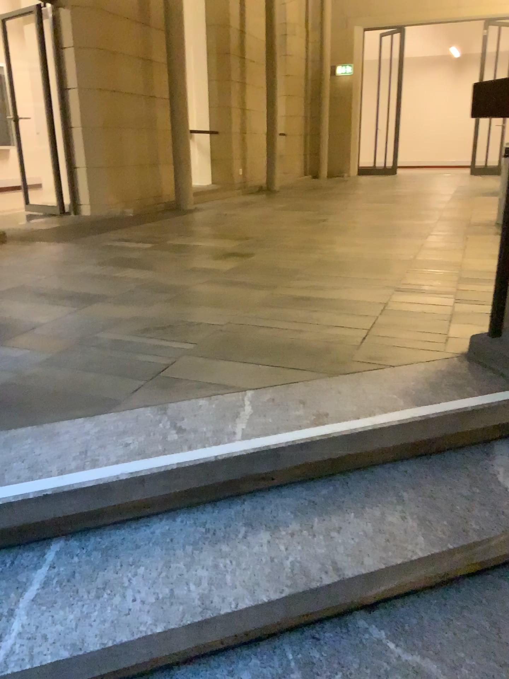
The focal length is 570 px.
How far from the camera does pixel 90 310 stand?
2.69 m

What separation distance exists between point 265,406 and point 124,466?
0.49 metres

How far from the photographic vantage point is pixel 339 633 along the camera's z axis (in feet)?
4.19

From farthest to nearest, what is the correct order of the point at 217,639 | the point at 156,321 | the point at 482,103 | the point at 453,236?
the point at 453,236
the point at 156,321
the point at 482,103
the point at 217,639

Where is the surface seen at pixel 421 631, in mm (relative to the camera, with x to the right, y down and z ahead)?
(379, 675, 1275)

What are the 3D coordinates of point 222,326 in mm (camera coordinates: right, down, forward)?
(-131, -25, 2414)

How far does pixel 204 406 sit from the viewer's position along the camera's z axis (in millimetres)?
1703

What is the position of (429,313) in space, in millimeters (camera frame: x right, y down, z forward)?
(800, -87, 2568)

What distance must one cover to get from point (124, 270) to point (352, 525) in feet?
8.15

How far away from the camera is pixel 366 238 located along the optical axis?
450 centimetres

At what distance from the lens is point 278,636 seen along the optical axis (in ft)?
4.18

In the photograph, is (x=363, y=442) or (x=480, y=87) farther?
(x=480, y=87)

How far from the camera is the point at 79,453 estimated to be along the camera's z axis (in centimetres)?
144

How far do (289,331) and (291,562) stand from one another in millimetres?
1184

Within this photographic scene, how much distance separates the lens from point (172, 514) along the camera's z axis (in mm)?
1434

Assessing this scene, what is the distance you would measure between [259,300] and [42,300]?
1.11 metres

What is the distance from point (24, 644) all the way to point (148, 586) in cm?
26

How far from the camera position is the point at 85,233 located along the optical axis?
4.95 meters

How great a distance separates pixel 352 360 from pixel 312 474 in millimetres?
556

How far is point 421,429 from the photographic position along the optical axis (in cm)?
162

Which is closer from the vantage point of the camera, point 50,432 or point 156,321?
point 50,432

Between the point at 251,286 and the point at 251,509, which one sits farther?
the point at 251,286

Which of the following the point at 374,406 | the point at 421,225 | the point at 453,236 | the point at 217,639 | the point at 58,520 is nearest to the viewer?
the point at 217,639
